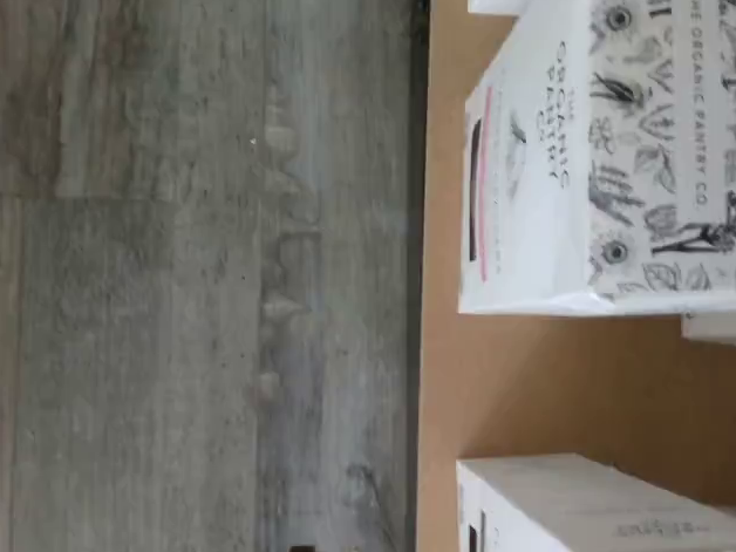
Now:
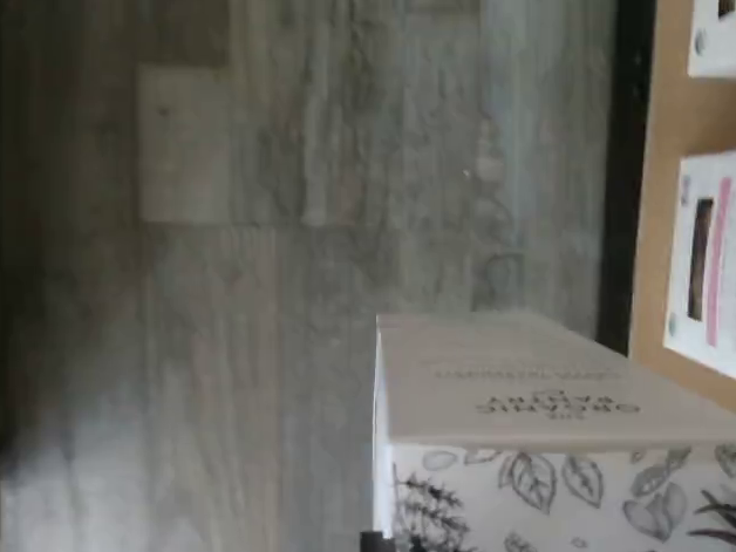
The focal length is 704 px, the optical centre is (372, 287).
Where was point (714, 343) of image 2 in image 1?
[485, 276]
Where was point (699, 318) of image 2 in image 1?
[475, 255]
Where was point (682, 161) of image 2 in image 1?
[466, 102]
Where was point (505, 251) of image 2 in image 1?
[300, 229]
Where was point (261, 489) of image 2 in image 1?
out of view
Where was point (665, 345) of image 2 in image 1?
[459, 310]
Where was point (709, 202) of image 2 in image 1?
[477, 119]
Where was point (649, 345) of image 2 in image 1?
[441, 313]
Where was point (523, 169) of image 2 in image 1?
[317, 138]
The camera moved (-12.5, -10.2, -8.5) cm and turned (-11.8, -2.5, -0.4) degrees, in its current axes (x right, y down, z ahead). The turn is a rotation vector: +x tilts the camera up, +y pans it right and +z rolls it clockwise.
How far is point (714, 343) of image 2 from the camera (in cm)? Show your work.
Same point in image 1: (485, 276)
Lens distortion: small
With the camera's turn undone = (485, 276) rotated by (11.8, 2.5, 0.4) degrees = (521, 129)
Parallax in y = 129 - 343 = -214 px
Pixels from centre = 129 - 287 = -158 px
Depth = (focal length · move down - pixels from centre · move ahead) / parallax = (704 · (-10.2) - (-158) · (-8.5)) / (-214) = (-7180.8 - 1343) / (-214) = -8523.8 / (-214) = 39.8 cm
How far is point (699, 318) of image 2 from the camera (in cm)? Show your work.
Same point in image 1: (475, 255)
Lens distortion: small
With the camera's turn undone = (475, 255) rotated by (11.8, 2.5, 0.4) degrees = (511, 106)
Parallax in y = 106 - 318 = -212 px
Pixels from centre = 106 - 287 = -181 px
Depth = (focal length · move down - pixels from centre · move ahead) / parallax = (704 · (-10.2) - (-181) · (-8.5)) / (-212) = (-7180.8 - 1538.5) / (-212) = -8719.3 / (-212) = 41.1 cm
